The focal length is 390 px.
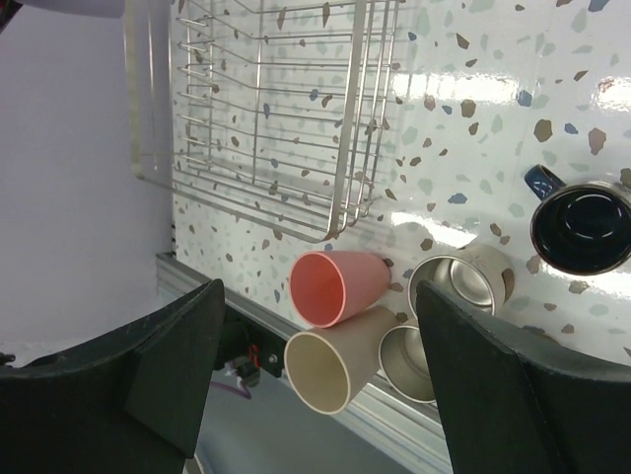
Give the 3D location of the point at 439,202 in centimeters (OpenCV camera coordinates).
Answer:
(12.2, -4.2, 40.7)

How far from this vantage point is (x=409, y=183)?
1.394 ft

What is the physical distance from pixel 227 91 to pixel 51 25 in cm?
27.8

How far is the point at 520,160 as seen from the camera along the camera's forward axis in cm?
35.0

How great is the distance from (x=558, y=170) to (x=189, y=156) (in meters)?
0.57

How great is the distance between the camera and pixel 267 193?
574 mm

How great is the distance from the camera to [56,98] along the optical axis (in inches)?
23.86

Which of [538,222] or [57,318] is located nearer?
[538,222]

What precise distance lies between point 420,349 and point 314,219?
0.21 meters

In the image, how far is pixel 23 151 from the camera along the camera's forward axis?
1.945 ft

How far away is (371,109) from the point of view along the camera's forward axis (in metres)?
0.44

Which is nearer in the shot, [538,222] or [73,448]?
[73,448]

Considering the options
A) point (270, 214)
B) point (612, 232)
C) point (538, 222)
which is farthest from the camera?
point (270, 214)

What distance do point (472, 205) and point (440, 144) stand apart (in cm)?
7.0

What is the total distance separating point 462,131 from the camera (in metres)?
0.38

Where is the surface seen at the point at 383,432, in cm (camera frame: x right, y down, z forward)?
(7.9, 25.1, 51.2)

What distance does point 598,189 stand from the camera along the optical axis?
25.3 centimetres

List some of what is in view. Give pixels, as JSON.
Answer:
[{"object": "pink cup", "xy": [340, 286]}]
